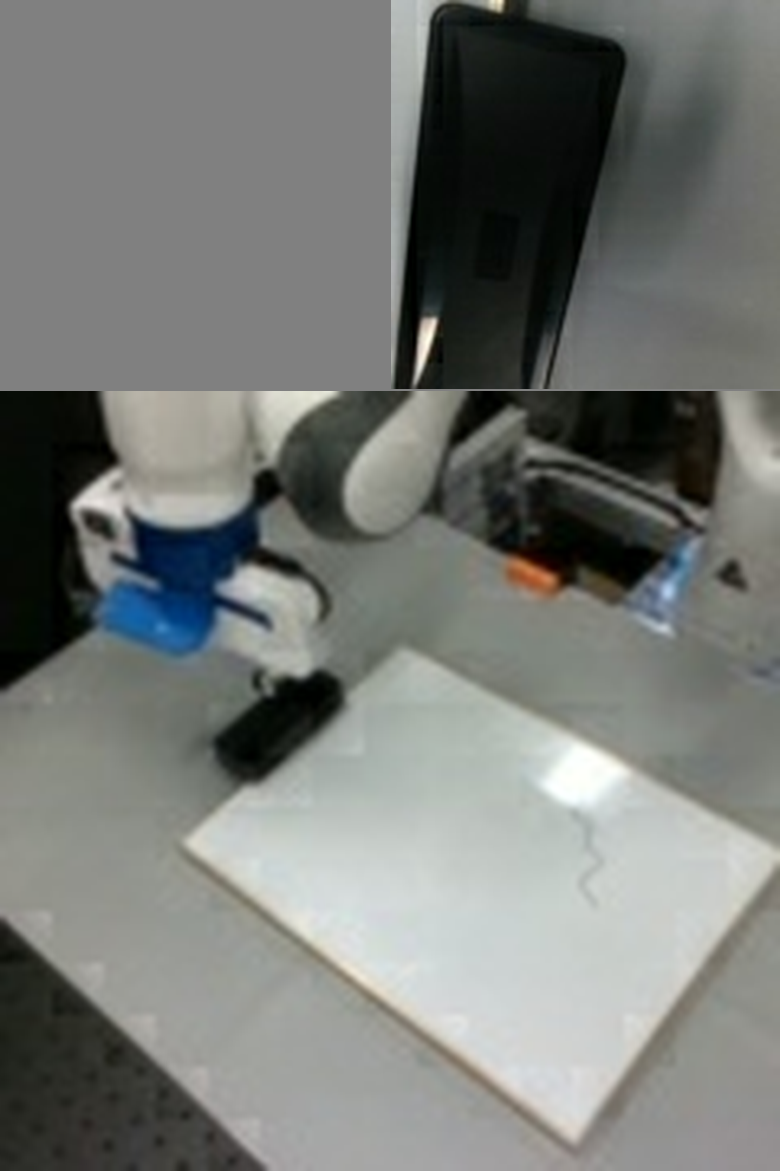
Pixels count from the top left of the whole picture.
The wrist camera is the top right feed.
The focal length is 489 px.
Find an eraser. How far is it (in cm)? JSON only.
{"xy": [506, 212], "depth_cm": 13.8}
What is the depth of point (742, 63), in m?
0.174
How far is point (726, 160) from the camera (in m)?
0.186
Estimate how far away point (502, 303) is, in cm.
14.9
